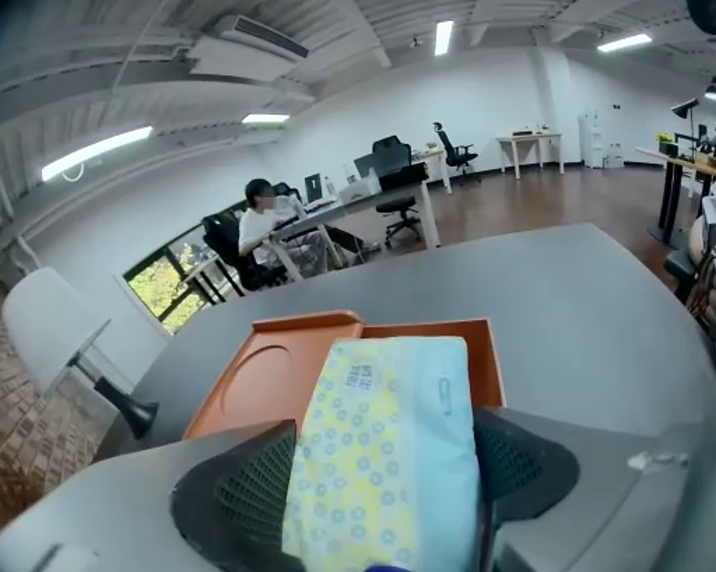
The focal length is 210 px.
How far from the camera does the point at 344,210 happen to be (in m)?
1.241

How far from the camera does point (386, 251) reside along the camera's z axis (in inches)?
84.62

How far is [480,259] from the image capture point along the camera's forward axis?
38.1 centimetres

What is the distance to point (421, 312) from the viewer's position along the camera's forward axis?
0.333 m

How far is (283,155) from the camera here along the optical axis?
429.0cm

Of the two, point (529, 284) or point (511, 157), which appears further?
point (511, 157)

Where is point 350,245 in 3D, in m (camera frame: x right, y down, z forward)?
(-0.082, -0.427, 2.204)

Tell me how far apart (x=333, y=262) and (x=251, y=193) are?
96.2 centimetres

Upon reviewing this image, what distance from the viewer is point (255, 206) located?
150.2 cm

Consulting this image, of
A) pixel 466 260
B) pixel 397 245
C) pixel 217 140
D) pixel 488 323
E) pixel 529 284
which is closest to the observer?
pixel 488 323

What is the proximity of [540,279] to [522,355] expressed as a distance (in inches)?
6.38

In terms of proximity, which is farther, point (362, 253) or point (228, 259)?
point (362, 253)

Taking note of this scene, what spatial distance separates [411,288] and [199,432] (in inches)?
15.39

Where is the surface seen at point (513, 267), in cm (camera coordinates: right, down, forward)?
(27.8, -3.8, 32.4)

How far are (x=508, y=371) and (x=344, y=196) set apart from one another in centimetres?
120.6

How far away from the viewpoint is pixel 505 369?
0.647 feet

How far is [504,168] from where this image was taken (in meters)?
3.403

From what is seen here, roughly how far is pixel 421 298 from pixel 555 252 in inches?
11.19

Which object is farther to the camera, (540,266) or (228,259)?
(228,259)

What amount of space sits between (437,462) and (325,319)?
0.572ft

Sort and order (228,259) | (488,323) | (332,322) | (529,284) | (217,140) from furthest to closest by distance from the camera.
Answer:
1. (217,140)
2. (228,259)
3. (529,284)
4. (332,322)
5. (488,323)

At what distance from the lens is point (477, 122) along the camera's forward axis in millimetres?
3092

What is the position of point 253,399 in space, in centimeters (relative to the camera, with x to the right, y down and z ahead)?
(-10.8, 11.3, 18.7)
